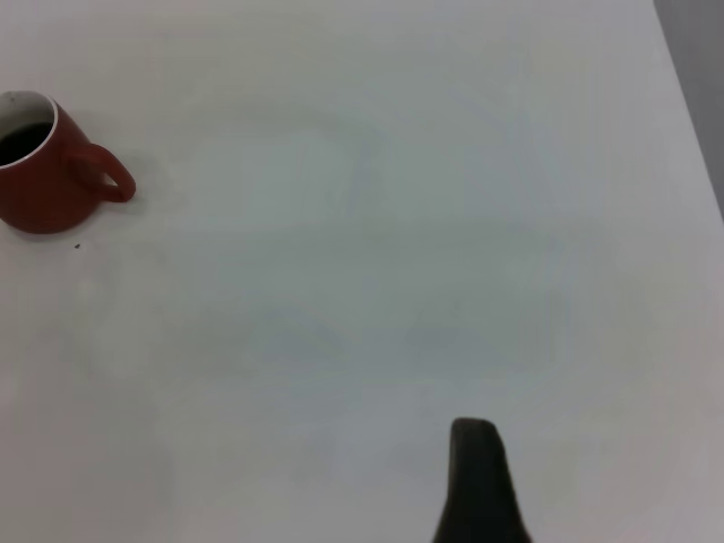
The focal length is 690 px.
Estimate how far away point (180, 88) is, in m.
0.644
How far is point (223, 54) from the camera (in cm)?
66.3
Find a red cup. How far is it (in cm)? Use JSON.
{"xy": [53, 186], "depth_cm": 52.3}
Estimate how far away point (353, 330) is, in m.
0.518
